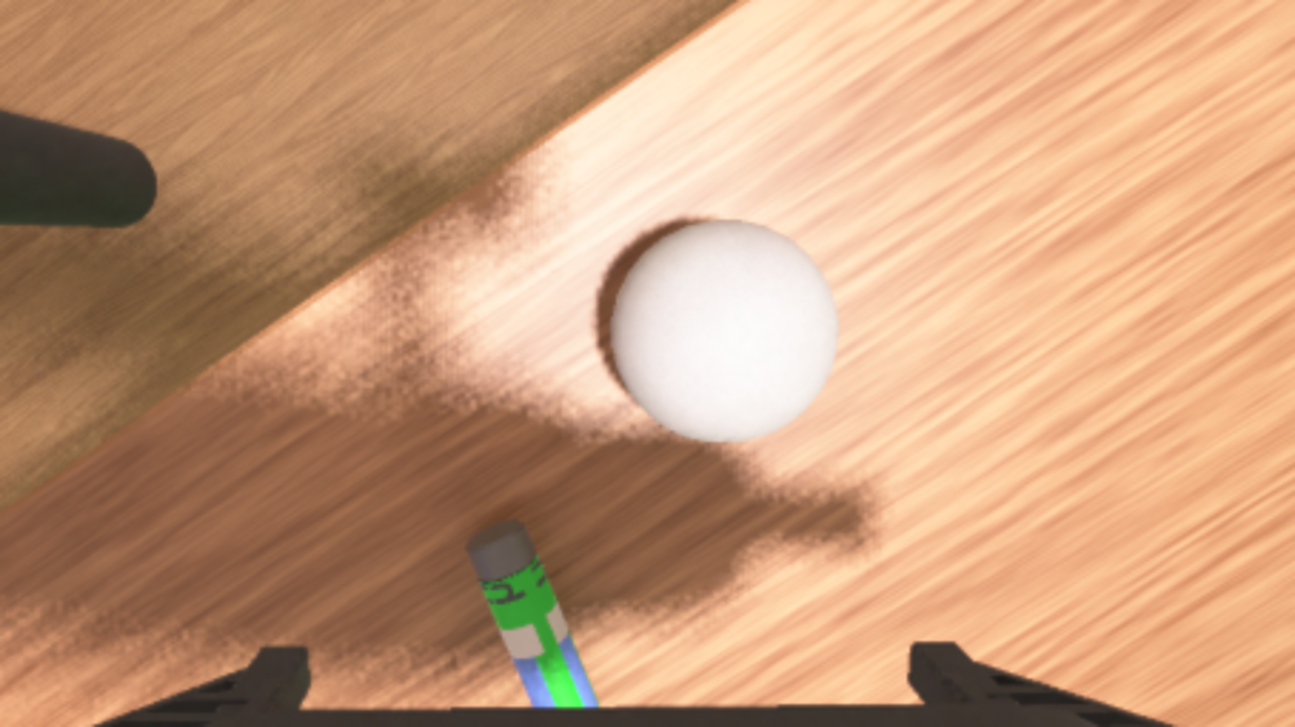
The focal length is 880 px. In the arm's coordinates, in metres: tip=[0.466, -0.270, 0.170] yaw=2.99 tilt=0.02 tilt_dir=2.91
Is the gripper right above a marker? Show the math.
Marker: pixel (529, 617)
Where the gripper would land: (582, 505)
Error right in the image ~ -0.016 m
Error up in the image ~ -0.027 m
Image right, in the arm's axes = (cos(yaw), sin(yaw)) = (cos(2.99), sin(2.99)) = (-0.989, 0.151)
Image up, in the arm's axes = (-sin(yaw), cos(yaw)) = (-0.151, -0.989)
Move = error right * image right + error up * image up = -0.016 * (-0.989, 0.151) + (-0.027) * (-0.151, -0.989) = (0.020, 0.024) m
Target = tip + move = (0.466, -0.270) + (0.020, 0.024) = (0.486, -0.246) m
Length of the move = sqrt(0.020**2 + 0.024**2) = 0.031 m
Lined up (within 0.02 m)? 0.031 >= 0.02, so no
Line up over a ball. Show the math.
Ball: pixel (725, 332)
Where the gripper would land: (582, 505)
Error right in the image ~ 0.029 m
Error up in the image ~ 0.057 m
Image right, in the arm's axes = (cos(yaw), sin(yaw)) = (cos(2.99), sin(2.99)) = (-0.989, 0.151)
Image up, in the arm's axes = (-sin(yaw), cos(yaw)) = (-0.151, -0.989)
Move = error right * image right + error up * image up = 0.029 * (-0.989, 0.151) + 0.057 * (-0.151, -0.989) = (-0.037, -0.052) m
Target = tip + move = (0.466, -0.270) + (-0.037, -0.052) = (0.429, -0.322) m
Length of the move = sqrt((-0.037)**2 + (-0.052)**2) = 0.064 m
Lined up before the move (within 0.02 m)? 0.064 >= 0.02, so no
